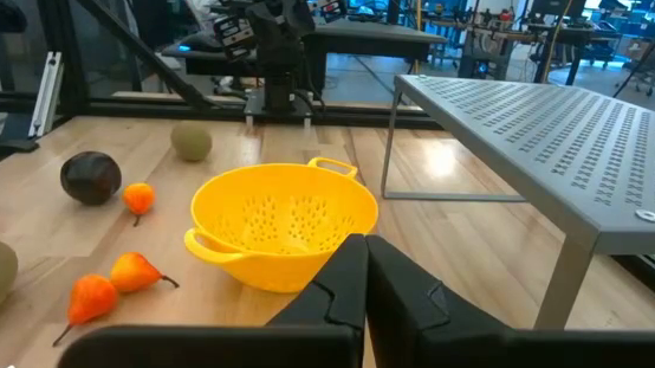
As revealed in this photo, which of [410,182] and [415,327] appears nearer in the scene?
[415,327]

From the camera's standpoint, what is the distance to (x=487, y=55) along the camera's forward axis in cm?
473.0

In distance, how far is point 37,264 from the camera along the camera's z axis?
1.089 feet

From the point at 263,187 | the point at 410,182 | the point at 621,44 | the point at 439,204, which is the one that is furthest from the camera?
the point at 621,44

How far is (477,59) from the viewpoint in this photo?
482.4 cm

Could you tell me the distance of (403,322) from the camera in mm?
74

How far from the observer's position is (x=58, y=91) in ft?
2.113

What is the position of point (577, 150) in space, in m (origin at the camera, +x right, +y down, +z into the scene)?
(0.157, -0.021, 0.235)

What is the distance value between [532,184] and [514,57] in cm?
529.5

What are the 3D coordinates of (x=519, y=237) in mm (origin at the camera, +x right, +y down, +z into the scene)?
(218, 60, 428)

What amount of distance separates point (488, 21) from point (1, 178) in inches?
197.10

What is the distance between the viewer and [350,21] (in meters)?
1.329

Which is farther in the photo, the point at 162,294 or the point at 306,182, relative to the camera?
the point at 306,182

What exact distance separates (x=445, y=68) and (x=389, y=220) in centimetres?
538.7

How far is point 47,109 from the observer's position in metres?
0.614

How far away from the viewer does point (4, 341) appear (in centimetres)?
26.1

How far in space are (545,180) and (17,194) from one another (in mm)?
522

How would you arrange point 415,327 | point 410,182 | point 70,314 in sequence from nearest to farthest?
1. point 415,327
2. point 70,314
3. point 410,182

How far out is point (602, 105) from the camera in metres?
0.368

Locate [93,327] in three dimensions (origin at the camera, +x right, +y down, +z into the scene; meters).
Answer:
(-0.169, 0.103, 0.276)

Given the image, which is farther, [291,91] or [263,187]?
[291,91]

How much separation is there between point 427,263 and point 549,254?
0.462ft

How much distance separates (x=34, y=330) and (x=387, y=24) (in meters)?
1.465
